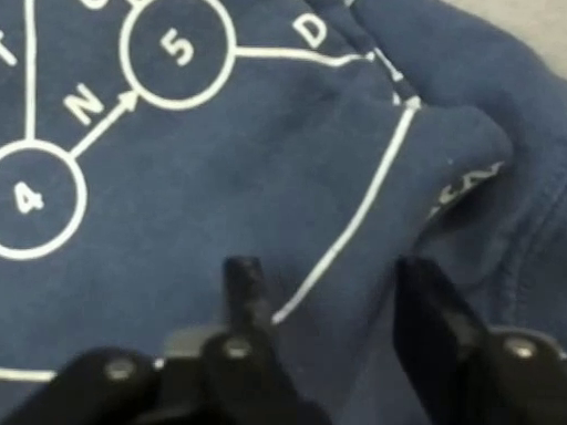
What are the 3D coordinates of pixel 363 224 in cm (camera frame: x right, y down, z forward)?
(1.7, 0.2, 17.9)

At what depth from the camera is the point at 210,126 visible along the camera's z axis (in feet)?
0.628

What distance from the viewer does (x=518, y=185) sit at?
0.189m

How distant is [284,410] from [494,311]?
11.1 centimetres

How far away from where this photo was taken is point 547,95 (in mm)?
193

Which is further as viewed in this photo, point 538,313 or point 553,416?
point 538,313

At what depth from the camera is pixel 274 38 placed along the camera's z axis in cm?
19.2

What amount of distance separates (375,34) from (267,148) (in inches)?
1.73

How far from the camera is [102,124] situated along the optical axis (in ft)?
0.616

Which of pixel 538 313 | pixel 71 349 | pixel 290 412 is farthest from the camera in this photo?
pixel 538 313

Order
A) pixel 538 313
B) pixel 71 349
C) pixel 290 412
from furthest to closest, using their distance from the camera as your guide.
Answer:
pixel 538 313
pixel 71 349
pixel 290 412

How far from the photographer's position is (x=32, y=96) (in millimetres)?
184

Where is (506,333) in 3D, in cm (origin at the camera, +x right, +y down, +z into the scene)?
(3.5, 1.9, 13.6)

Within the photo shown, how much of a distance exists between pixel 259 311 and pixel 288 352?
40 mm

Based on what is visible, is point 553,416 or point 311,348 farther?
point 311,348

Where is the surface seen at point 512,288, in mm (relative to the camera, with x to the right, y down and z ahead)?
(53, 18, 201)

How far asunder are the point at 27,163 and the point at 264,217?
0.057 meters

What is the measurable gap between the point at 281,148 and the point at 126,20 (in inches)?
1.83

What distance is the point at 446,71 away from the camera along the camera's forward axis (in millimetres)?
204

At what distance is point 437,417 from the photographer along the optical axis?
148 millimetres

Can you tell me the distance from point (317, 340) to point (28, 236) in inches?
2.73

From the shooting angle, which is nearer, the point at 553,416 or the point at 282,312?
the point at 553,416

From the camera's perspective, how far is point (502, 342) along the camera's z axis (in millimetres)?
133
